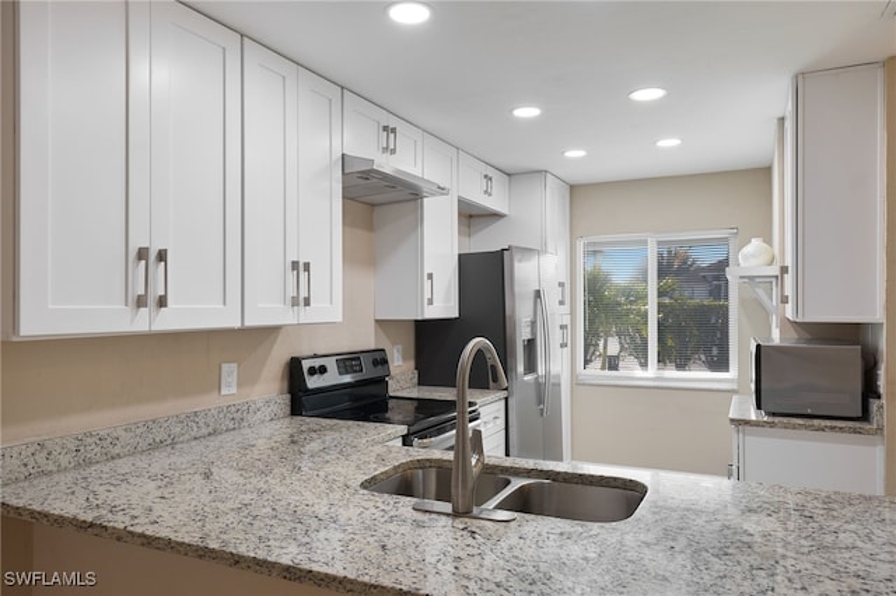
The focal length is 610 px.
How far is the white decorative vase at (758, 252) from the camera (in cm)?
327.5
